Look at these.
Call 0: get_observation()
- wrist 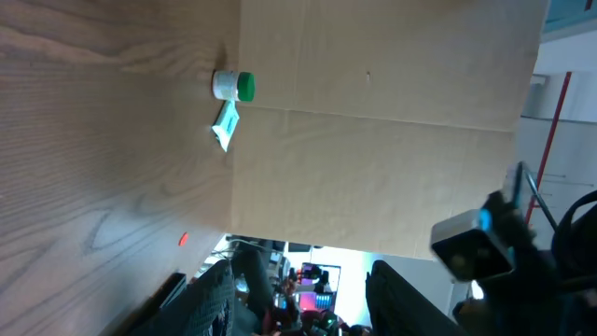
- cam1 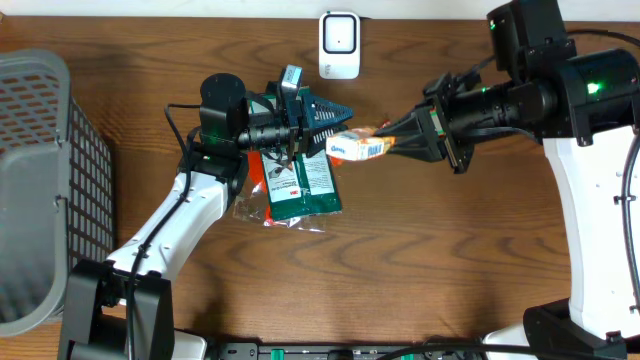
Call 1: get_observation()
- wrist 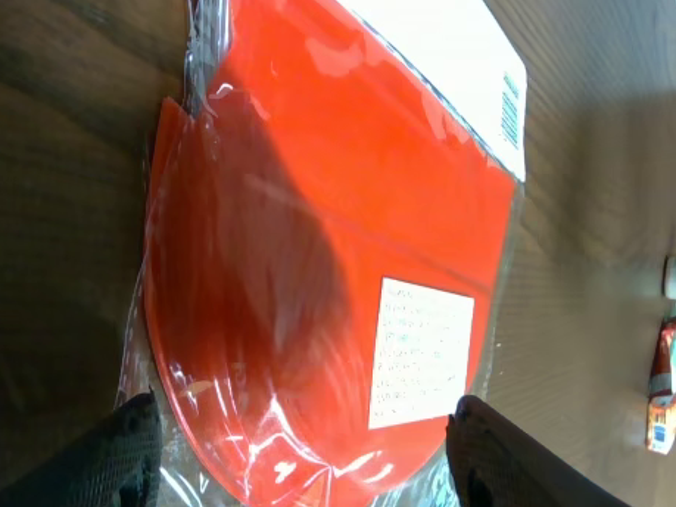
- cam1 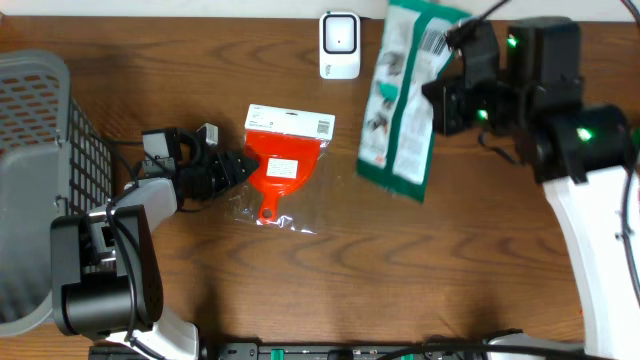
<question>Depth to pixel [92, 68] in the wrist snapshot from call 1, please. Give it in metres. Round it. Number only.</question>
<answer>0.10</answer>
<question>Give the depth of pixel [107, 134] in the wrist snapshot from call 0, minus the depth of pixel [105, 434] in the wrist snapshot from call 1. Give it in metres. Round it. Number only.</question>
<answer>0.30</answer>
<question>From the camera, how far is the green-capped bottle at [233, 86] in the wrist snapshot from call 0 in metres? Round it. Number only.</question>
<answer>0.65</answer>
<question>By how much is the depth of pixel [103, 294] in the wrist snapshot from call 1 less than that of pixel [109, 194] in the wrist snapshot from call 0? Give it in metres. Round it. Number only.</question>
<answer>0.28</answer>
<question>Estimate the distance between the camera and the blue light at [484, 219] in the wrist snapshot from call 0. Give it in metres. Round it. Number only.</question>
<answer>0.20</answer>
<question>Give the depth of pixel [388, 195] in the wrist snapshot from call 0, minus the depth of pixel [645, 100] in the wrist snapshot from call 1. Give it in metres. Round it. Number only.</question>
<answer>0.27</answer>
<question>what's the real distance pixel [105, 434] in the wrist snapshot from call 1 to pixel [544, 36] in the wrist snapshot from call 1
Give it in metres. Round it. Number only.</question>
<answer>0.34</answer>
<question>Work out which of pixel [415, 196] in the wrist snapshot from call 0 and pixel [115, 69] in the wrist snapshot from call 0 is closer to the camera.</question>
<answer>pixel [115, 69] in the wrist snapshot from call 0</answer>
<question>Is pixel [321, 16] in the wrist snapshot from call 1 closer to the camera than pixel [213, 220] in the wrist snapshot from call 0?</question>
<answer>yes</answer>
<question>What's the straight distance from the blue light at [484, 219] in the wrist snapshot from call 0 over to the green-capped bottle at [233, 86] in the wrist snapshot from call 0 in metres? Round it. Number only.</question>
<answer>0.56</answer>
